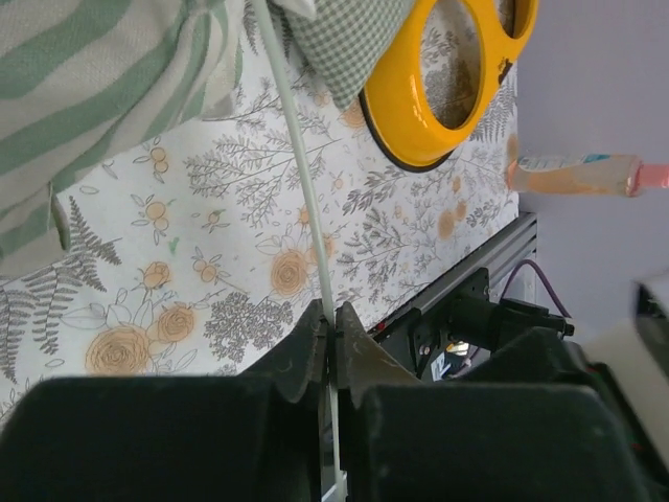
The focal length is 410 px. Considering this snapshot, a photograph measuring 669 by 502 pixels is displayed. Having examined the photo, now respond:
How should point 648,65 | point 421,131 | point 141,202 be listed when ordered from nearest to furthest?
1. point 141,202
2. point 421,131
3. point 648,65

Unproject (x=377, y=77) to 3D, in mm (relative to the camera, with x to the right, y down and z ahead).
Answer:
(39, -166, 382)

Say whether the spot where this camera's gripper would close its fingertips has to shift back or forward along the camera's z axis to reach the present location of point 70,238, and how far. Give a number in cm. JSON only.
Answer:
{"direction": "forward", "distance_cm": 8.9}

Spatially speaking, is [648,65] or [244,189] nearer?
[244,189]

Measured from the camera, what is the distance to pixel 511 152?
64.3 centimetres

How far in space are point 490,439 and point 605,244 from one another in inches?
31.52

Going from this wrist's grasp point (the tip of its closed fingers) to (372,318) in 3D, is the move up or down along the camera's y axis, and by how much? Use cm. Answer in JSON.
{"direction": "down", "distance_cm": 5.1}

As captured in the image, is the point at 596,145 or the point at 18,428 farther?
the point at 596,145

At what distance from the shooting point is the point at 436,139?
16.59 inches

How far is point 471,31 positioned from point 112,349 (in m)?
0.53

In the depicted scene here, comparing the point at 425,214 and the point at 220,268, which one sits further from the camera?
the point at 425,214

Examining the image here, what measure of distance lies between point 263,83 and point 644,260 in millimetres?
674

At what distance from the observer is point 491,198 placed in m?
0.62

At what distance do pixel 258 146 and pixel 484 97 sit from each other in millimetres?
296

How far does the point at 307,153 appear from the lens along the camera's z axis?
1.163 feet

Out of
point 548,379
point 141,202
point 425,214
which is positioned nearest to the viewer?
point 548,379

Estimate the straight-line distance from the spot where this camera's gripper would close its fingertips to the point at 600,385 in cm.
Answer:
11.5

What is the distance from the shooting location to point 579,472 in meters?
0.03

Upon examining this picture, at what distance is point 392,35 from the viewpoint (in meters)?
0.32

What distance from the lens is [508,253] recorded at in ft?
2.24

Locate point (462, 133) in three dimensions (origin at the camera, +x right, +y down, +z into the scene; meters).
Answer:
(0.141, -0.135, 0.452)

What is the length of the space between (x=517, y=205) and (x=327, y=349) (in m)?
0.68

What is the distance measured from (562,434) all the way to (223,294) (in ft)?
1.00

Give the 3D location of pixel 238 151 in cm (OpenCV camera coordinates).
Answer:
(-7.3, -7.8, 30.8)

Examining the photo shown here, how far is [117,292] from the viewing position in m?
0.26

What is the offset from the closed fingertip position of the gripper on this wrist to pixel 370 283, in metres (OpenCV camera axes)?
(0.039, 0.012, 0.293)

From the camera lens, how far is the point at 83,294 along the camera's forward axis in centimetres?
24.7
